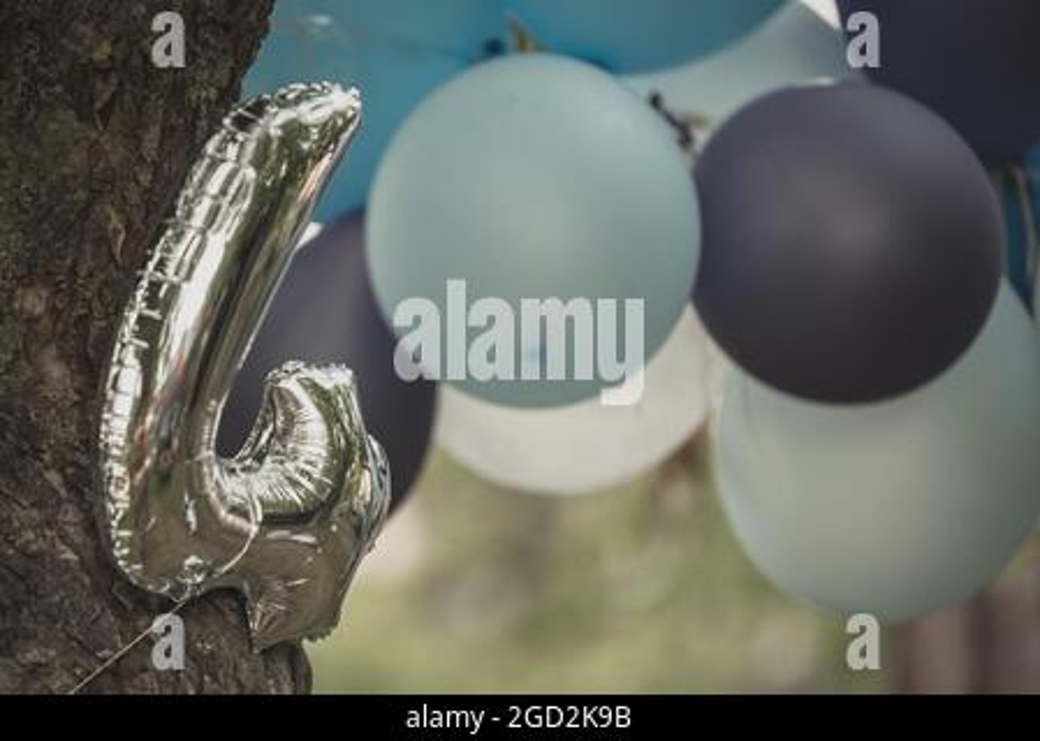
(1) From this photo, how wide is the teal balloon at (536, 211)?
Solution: About 25 centimeters
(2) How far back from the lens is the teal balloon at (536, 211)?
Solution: About 213 centimeters
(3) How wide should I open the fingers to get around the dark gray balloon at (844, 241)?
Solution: About 25 centimeters
